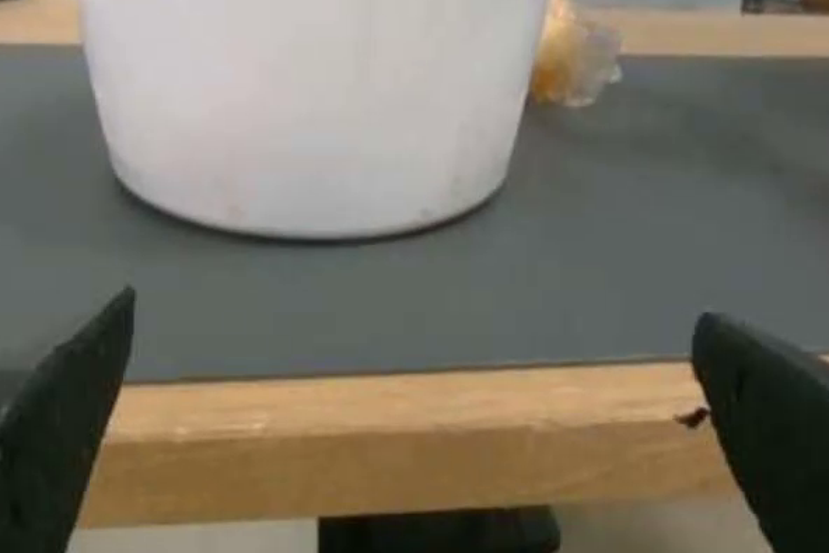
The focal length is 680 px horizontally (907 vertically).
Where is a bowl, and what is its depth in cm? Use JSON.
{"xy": [311, 52], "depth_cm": 24.0}
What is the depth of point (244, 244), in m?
0.278
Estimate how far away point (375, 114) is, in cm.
25.9
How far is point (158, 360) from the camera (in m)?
0.214
